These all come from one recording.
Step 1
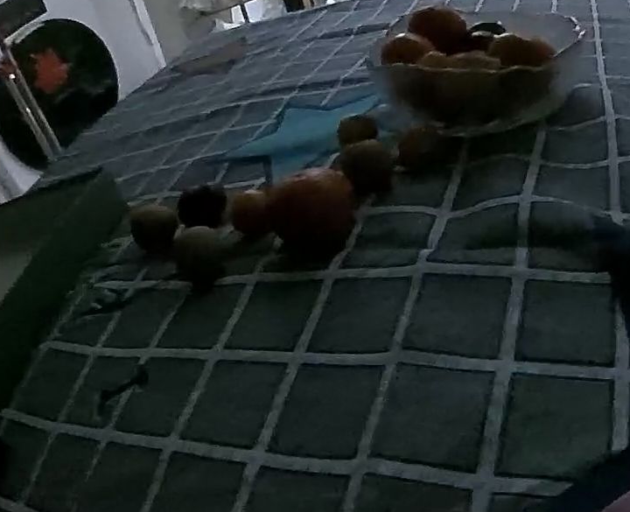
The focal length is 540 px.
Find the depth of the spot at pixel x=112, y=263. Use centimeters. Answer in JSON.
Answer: {"estimate_cm": 31.3}
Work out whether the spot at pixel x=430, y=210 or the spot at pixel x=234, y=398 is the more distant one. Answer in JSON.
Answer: {"estimate": "spot at pixel x=430, y=210"}
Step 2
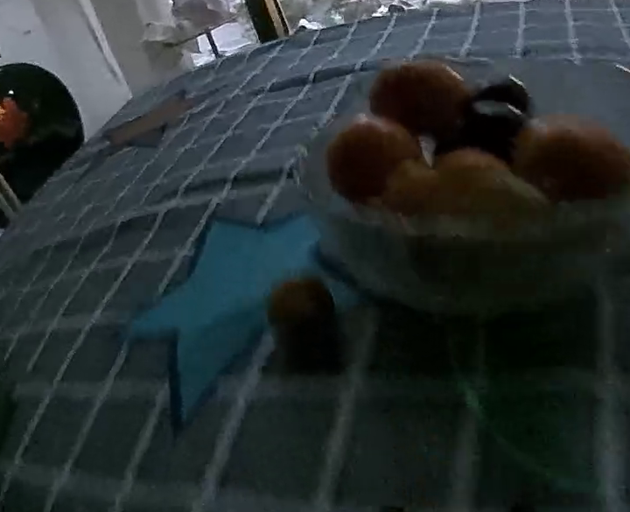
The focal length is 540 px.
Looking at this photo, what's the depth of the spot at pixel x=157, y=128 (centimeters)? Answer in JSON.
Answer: {"estimate_cm": 47.7}
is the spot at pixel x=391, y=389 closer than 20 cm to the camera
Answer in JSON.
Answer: {"estimate": true}
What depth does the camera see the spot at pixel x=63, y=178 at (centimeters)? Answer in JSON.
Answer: {"estimate_cm": 50.3}
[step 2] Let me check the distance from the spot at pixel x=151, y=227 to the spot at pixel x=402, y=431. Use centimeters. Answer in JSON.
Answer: {"estimate_cm": 21.9}
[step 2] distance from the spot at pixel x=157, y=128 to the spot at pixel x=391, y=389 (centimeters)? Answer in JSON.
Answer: {"estimate_cm": 39.7}
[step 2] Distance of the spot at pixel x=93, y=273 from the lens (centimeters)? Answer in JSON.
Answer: {"estimate_cm": 30.3}
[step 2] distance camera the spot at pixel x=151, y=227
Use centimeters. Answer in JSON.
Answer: {"estimate_cm": 31.2}
